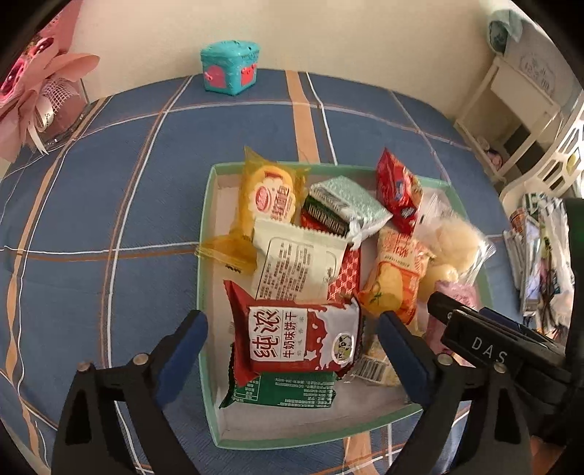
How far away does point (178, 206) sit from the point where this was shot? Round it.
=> I'd say 20 centimetres.
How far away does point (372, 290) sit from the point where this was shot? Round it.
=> I'd say 15 centimetres.
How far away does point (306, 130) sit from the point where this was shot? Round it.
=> I'd say 27 centimetres.
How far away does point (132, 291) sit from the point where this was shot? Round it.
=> I'd say 16 centimetres.
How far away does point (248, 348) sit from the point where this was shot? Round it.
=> I'd say 12 centimetres.
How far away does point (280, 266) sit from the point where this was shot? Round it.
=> I'd say 14 centimetres.
